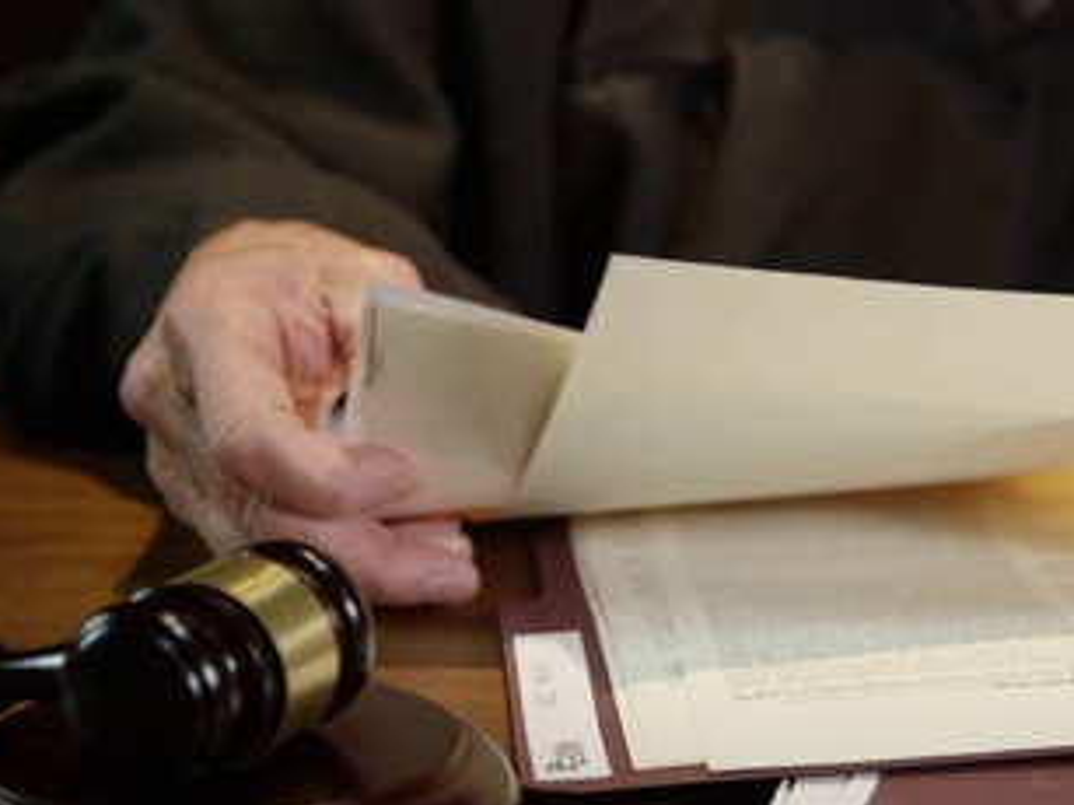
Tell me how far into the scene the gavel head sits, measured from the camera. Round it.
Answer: Roughly 27in from the viewpoint.
